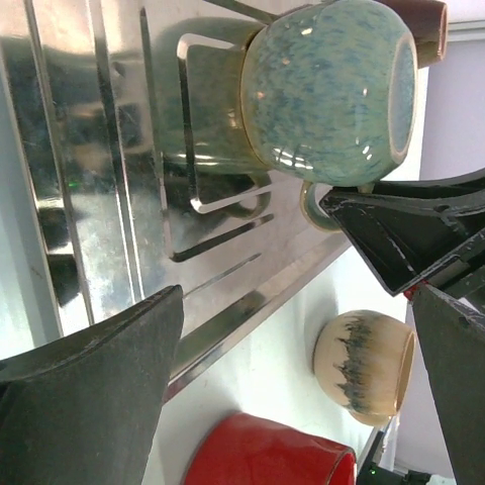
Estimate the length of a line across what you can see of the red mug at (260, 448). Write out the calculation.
Actual span ≈ 9.4 cm
Opposite edges: (199, 448), (351, 448)
Span in the image = 351 − 199 = 152 px
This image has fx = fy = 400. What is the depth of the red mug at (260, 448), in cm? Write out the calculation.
Depth = focal length × actual span ÷ span in the image = 400 × 9.4 ÷ 152 = 24.7 cm
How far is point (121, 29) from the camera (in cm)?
15.9
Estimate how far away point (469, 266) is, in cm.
22.8
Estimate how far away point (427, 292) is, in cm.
13.0
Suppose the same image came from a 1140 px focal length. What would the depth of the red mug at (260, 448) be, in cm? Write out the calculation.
Depth = focal length × actual span ÷ span in the image = 1140 × 9.4 ÷ 152 = 70.5 cm
